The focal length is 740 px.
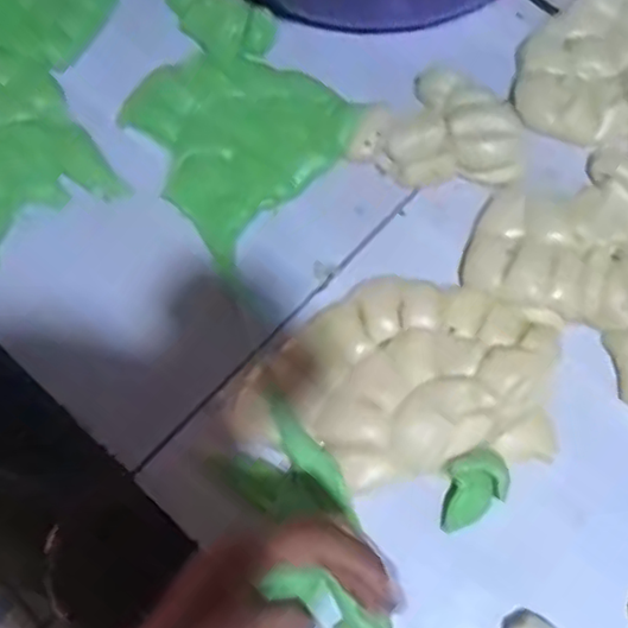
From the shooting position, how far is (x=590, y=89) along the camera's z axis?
56.8 cm

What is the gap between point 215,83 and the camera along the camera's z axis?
23.42 inches

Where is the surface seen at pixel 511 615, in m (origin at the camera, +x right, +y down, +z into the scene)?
(0.126, 0.193, 0.456)

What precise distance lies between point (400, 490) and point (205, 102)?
13.18 inches

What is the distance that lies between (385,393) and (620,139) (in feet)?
0.886

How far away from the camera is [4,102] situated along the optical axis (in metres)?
0.601

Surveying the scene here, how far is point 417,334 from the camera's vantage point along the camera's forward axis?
1.668ft

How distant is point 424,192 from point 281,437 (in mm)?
216

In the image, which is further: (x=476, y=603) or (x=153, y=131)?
(x=153, y=131)

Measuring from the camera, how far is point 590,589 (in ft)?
1.500

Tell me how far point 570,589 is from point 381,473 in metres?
0.143

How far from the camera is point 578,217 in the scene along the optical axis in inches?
20.87

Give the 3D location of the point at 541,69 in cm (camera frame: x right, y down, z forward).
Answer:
(17.9, -19.1, 57.9)

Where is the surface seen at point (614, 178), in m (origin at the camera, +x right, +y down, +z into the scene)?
(0.225, -0.101, 0.545)

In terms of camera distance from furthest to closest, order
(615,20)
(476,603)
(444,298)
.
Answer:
(615,20)
(444,298)
(476,603)

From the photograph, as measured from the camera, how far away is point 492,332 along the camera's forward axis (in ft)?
1.649

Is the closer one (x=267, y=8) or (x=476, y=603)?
(x=476, y=603)

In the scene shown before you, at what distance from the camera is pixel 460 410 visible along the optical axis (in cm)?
48.5

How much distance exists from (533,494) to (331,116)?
323mm

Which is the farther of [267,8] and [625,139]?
[267,8]

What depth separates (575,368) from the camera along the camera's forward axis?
19.60 inches

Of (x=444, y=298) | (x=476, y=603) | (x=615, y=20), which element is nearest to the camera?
(x=476, y=603)

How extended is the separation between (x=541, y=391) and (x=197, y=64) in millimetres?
369
